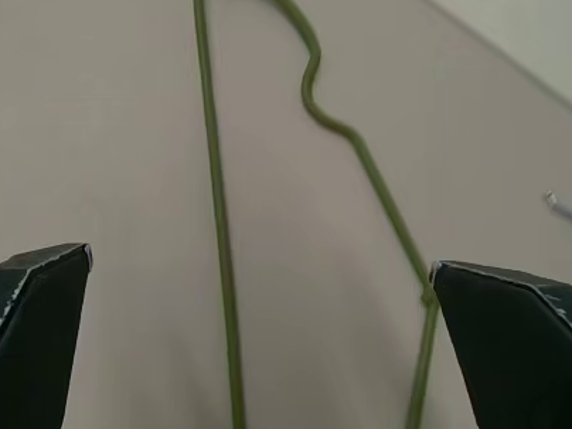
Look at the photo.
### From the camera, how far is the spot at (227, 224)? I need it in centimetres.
17.8 centimetres

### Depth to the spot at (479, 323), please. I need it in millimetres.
89 millimetres

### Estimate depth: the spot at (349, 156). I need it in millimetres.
205 millimetres

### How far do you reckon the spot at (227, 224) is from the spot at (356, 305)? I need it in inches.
1.9 inches

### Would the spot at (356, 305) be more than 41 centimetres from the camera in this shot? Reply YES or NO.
NO

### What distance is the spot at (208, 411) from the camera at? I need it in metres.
0.153 metres

